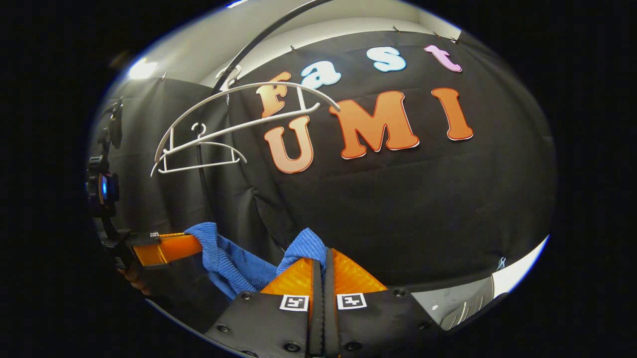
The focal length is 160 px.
- measured depth of the point at 235,112 (centimetres): 85.6
- the point at 325,250 z-depth (centimetres): 12.9
- depth at the point at 294,275 (centimetres): 9.7
